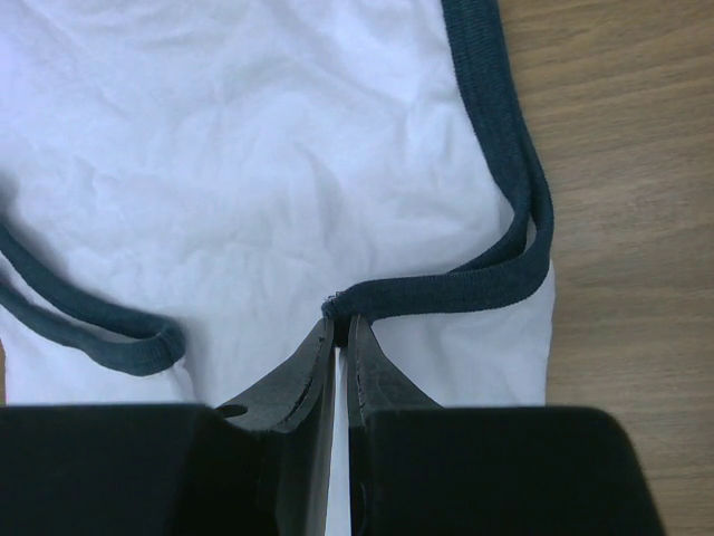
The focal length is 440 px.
### Looking at this photo, is pixel (41, 219) farther from the camera than pixel (503, 209)? Answer yes or no.
Yes

### At what distance from the camera does pixel (461, 238) appear? Round it.
7 in

### depth from camera for pixel (558, 225)
Round it.
7 in

### What depth does the camera see pixel (375, 211) at? Round it.
8 in

### Is pixel (667, 458) less than 16 in away from where the picture was taken? Answer yes or no.
Yes

### For this image, determine the depth of pixel (662, 188). Round it.
7 in

